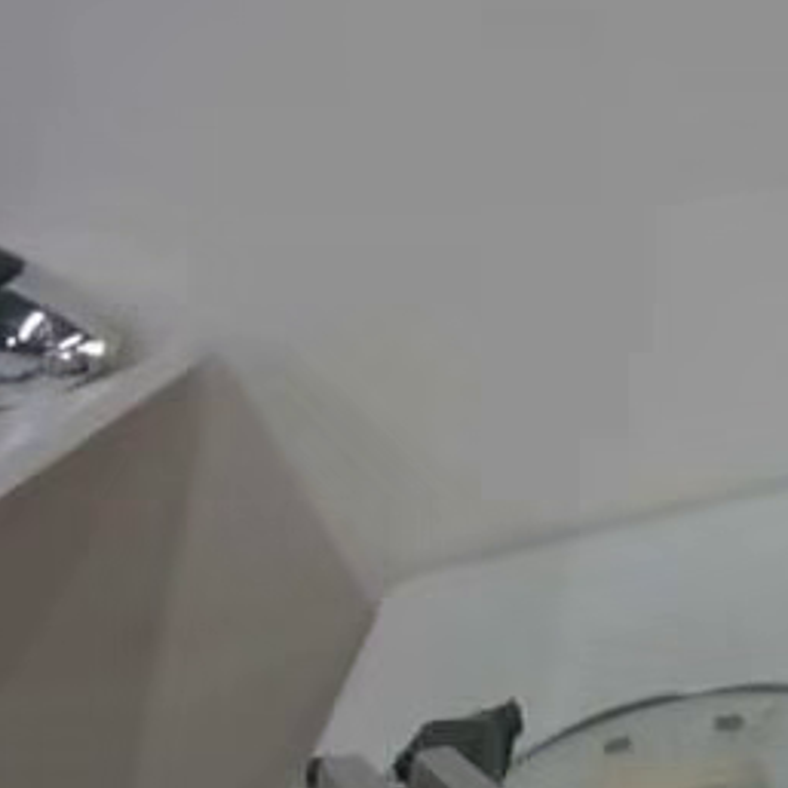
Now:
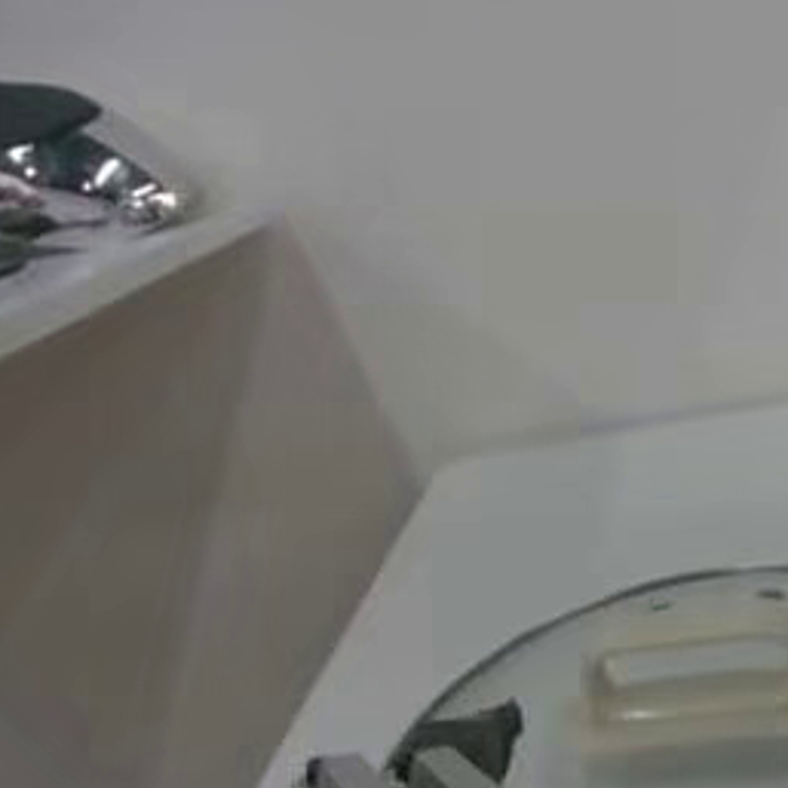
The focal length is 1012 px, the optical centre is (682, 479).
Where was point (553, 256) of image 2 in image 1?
[491, 373]
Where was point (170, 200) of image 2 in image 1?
[98, 349]
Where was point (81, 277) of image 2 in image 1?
[13, 443]
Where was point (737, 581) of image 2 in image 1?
[696, 704]
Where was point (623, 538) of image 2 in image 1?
[579, 661]
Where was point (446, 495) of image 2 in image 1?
[398, 621]
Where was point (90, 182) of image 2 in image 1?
[14, 337]
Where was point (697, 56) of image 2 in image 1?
[621, 174]
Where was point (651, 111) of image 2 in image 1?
[579, 229]
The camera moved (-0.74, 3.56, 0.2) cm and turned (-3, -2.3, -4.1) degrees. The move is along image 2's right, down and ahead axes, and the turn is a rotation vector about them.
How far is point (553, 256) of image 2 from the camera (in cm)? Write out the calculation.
Same point in image 1: (491, 373)
Lens distortion: small
With the camera's turn undone = (491, 373) rotated by (3, 2.3, 4.1) degrees = (541, 308)
Parallax in y = 308 - 256 = 52 px
Pixels from centre = 308 - 479 = -171 px
Depth = (focal length * move down - pixels from centre * move ahead) / parallax = (1012 * 3.56 - (-171) * 0.2) / 52 = (3602.72 - (-34.2)) / 52 = 3636.92 / 52 = 69.9 cm
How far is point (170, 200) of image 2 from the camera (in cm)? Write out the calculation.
Same point in image 1: (98, 349)
Lens distortion: small
With the camera's turn undone = (98, 349) rotated by (3, 2.3, 4.1) degrees = (158, 259)
Parallax in y = 259 - 200 = 59 px
Pixels from centre = 259 - 479 = -220 px
Depth = (focal length * move down - pixels from centre * move ahead) / parallax = (1012 * 3.56 - (-220) * 0.2) / 59 = (3602.72 - (-44)) / 59 = 3646.72 / 59 = 61.8 cm
